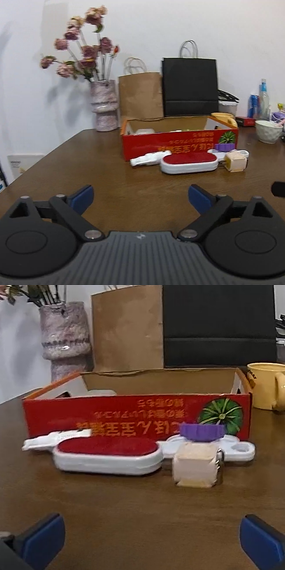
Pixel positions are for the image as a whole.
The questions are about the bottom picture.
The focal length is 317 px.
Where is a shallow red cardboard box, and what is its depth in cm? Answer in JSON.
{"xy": [136, 416], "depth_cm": 42.1}
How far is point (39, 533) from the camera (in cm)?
10.6
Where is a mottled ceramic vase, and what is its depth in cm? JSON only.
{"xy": [64, 342], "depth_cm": 75.6}
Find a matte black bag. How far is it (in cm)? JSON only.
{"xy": [219, 308], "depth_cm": 63.6}
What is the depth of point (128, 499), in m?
0.30
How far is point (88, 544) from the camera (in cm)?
24.3
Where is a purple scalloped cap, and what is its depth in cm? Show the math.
Location: (202, 432)
Edge pixels: (179, 432), (224, 434)
Span in the image = √((224 − 179)² + (434 − 432)²) = 45 px
Physical span ≈ 5.4 cm
Distance = focal length × physical span ÷ span in the image = 317 × 5.4 ÷ 45 = 38.0 cm
